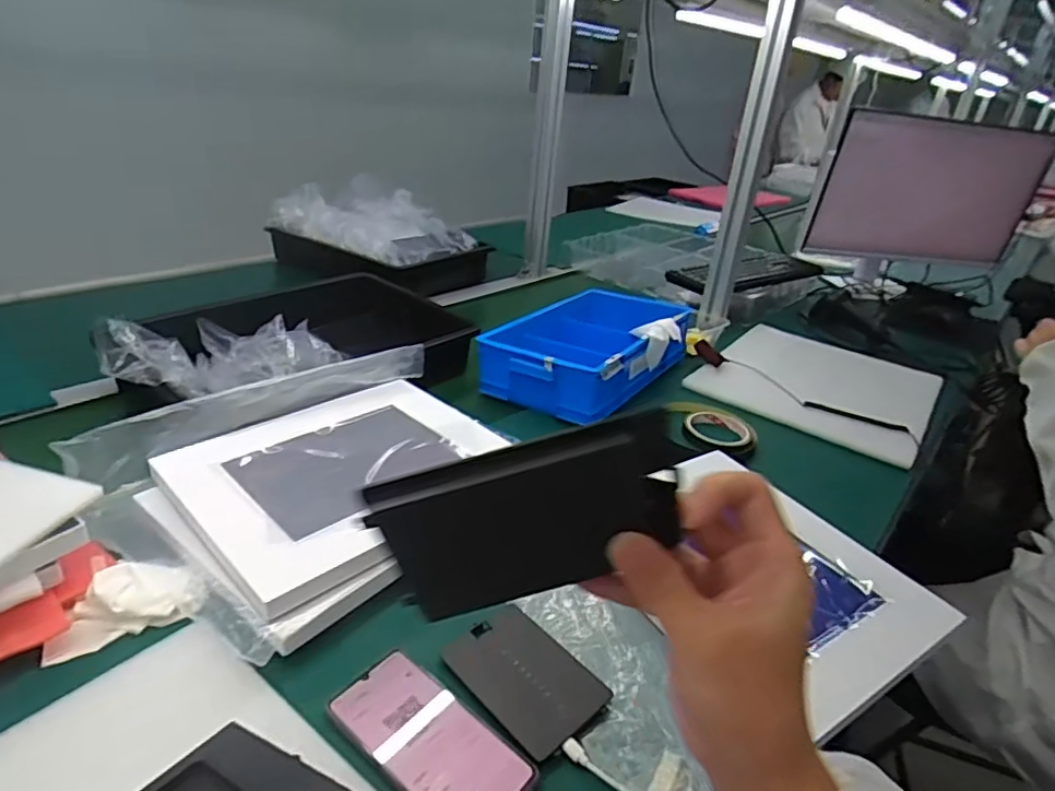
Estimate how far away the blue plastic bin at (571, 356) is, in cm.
98.4
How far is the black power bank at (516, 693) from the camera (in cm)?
49.7
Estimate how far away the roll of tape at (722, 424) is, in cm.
85.9
